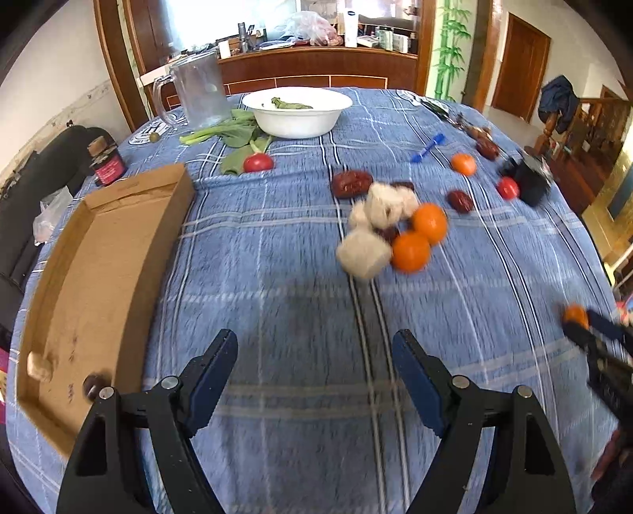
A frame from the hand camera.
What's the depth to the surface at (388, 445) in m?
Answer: Approximately 0.115 meters.
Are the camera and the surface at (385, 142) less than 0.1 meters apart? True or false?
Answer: False.
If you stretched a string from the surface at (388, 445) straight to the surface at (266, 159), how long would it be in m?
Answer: Just about 0.276 meters.
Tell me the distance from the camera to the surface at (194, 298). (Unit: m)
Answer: Around 0.175 meters.
